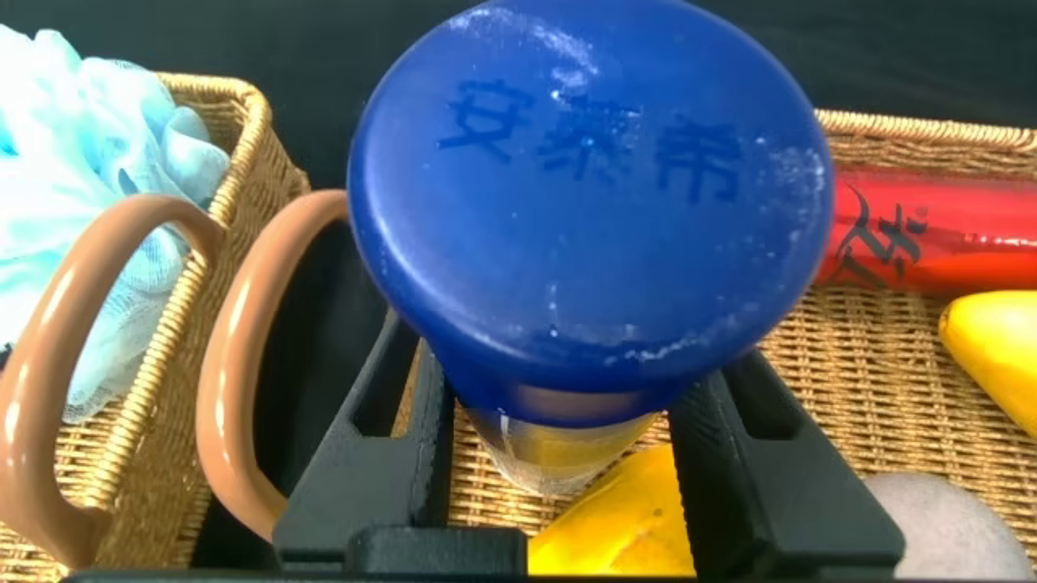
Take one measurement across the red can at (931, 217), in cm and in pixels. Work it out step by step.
True size ~ 5.3 cm
Endpoints: (925, 291), (935, 175)
Size in the image = sqrt((935 - 925)**2 + (291 - 175)**2) = 116 px
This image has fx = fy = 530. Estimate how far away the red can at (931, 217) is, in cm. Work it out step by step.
Depth = focal length * true size / size in the image = 530 * 5.3 / 116 = 24.2 cm
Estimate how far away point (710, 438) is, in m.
0.08
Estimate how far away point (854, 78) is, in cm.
32.5
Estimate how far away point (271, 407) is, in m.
0.25
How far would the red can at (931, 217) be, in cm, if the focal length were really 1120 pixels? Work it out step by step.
Depth = focal length * true size / size in the image = 1120 * 5.3 / 116 = 51.2 cm
